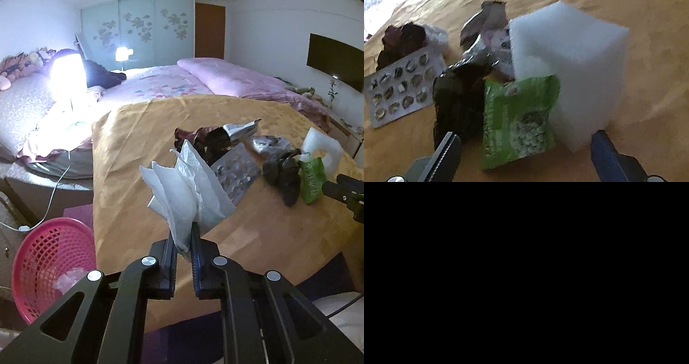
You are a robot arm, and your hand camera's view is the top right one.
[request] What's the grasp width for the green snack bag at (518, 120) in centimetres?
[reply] roughly 4.0 cm
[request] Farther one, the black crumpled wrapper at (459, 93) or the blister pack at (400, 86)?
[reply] the blister pack
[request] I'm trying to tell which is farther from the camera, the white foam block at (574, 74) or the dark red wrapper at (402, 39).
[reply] the dark red wrapper
